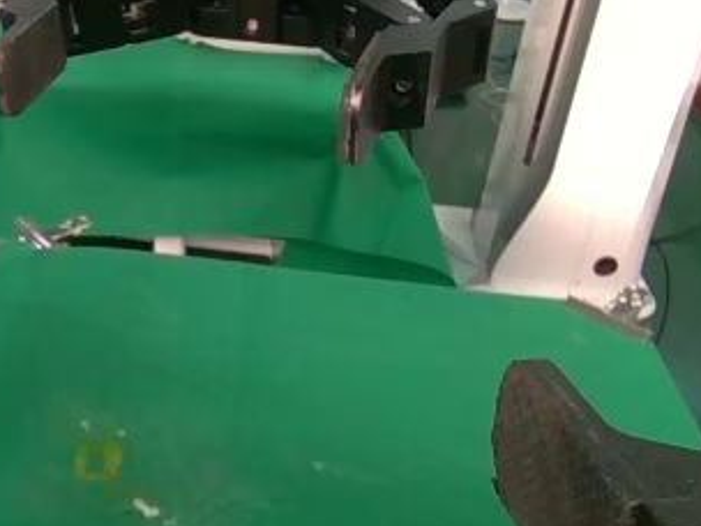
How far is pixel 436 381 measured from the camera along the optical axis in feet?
2.657

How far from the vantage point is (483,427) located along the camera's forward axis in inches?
30.28

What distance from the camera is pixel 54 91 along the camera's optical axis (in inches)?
54.01

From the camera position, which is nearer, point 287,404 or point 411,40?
point 411,40

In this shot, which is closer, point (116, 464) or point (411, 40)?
point (411, 40)

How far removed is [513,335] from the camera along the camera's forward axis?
889 mm

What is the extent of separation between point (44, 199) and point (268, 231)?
0.335 meters

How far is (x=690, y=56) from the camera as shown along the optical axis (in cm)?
188.2

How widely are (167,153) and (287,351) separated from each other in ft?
2.308

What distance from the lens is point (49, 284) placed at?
2.734ft

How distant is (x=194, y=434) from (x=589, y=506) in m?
0.592

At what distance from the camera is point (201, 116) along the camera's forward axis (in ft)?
4.625

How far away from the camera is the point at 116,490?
0.636m

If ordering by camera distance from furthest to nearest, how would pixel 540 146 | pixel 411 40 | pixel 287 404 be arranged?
1. pixel 540 146
2. pixel 287 404
3. pixel 411 40

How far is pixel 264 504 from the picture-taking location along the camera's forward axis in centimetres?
65.2

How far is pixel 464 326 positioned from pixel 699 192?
2.828 meters

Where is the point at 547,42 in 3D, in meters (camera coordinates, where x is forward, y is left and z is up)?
(1.990, -0.340, 0.398)

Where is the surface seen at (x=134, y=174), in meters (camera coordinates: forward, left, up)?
(1.447, 0.314, 0.131)

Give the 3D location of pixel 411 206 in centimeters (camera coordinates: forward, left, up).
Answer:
(141.0, -7.3, 7.4)

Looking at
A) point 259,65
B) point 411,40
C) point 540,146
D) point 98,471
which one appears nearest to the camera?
point 411,40

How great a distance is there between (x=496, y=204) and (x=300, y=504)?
1.518m

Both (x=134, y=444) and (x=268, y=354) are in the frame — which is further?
(x=268, y=354)

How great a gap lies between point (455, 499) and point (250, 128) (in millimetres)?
834
